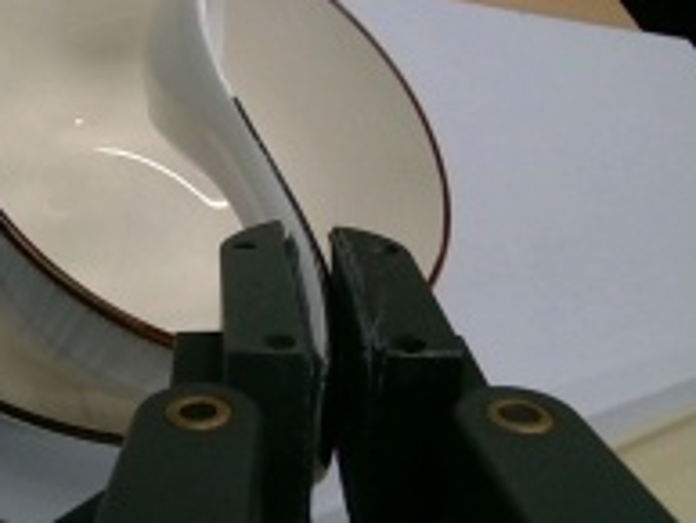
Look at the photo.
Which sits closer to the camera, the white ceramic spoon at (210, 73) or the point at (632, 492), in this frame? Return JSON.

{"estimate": "point at (632, 492)"}

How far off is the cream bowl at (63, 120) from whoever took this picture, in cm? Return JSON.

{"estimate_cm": 19.1}

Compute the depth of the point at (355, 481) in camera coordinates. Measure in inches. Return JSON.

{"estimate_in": 3.4}

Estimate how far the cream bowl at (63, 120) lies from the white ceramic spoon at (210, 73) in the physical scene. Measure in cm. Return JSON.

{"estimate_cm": 6.7}

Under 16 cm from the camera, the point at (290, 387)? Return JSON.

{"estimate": true}

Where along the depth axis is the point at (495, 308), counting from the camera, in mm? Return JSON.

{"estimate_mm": 296}

